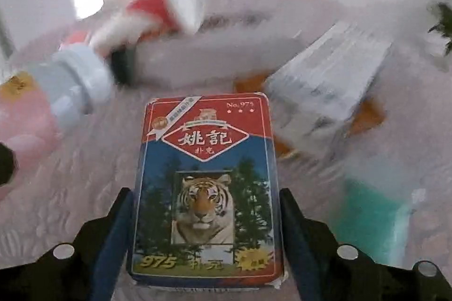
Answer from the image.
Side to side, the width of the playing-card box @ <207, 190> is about 0.056 m.
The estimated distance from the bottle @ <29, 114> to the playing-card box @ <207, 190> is 0.093 m.
